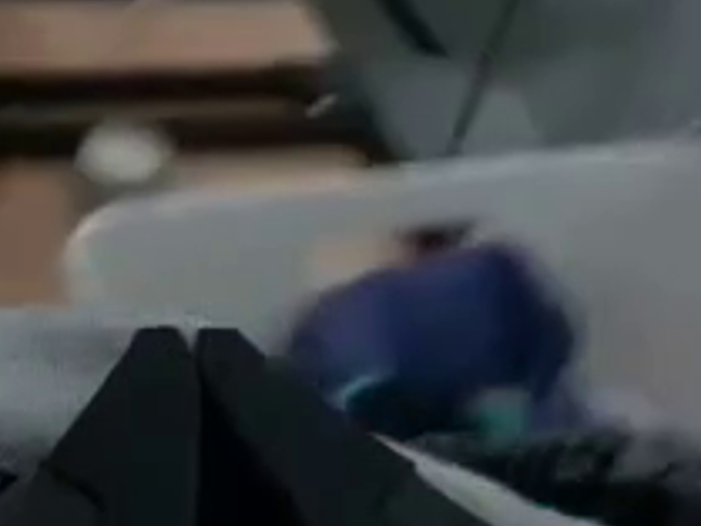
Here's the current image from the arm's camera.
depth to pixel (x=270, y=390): 9 cm
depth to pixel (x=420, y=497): 7 cm
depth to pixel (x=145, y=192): 69 cm
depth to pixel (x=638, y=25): 269 cm
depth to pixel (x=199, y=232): 40 cm
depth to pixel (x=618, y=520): 40 cm
